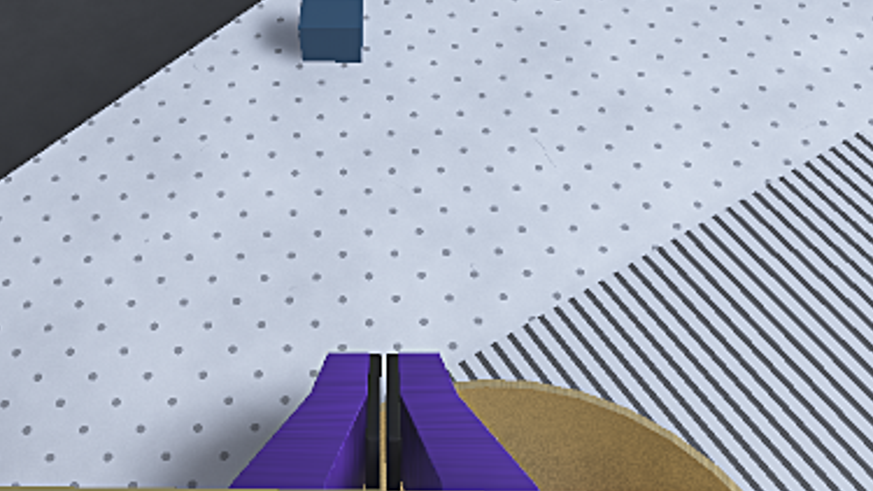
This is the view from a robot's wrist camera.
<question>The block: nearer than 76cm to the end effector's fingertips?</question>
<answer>Yes</answer>
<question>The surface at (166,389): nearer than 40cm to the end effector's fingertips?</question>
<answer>Yes</answer>
